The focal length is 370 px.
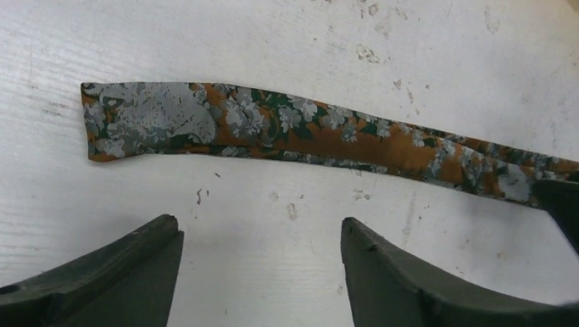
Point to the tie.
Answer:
(295, 130)

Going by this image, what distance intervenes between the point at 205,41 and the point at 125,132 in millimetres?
70

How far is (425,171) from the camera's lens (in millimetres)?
284

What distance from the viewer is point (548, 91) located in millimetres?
394

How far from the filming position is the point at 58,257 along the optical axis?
0.554 ft

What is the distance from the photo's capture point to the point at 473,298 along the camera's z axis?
0.069 meters

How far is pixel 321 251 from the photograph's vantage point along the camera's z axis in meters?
0.250

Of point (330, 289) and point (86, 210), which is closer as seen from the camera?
point (86, 210)

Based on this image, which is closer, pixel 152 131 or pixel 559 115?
pixel 152 131

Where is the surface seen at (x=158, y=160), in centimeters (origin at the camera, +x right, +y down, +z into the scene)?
(-7.0, -0.1, 19.3)

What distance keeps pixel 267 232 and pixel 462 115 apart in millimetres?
205

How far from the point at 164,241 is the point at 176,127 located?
77mm

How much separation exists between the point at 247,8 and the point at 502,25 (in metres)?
0.256

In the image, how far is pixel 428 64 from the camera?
0.298 m

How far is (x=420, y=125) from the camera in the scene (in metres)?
0.290

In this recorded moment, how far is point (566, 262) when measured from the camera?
1.420 feet

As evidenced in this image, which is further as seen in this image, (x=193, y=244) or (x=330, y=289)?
(x=330, y=289)

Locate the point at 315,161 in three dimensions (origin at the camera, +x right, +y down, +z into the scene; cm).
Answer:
(1.7, -0.1, 23.9)
